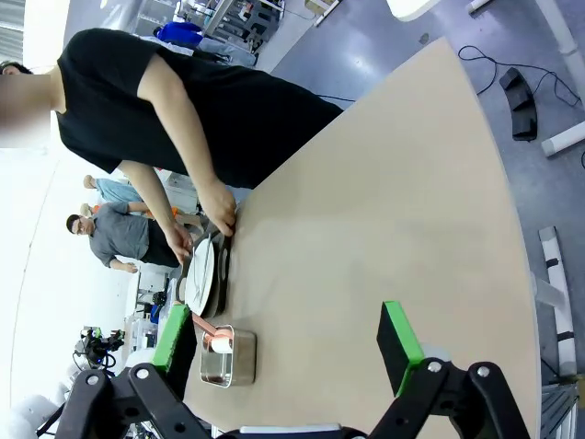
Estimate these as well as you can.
**Which is farther out, the point at x=406, y=248 or the point at x=56, y=98?**
The point at x=56, y=98

**Is it the point at x=476, y=386 or the point at x=562, y=344 that's farther from the camera?**
The point at x=562, y=344

**If you measured from the camera, would the point at x=368, y=157 or the point at x=144, y=68 be closer?**
The point at x=368, y=157

**What's the range from the camera to the point at x=45, y=175?**
About 3736 mm

**Straight-line distance, the point at x=476, y=386 to the point at x=56, y=98?**
About 926 mm

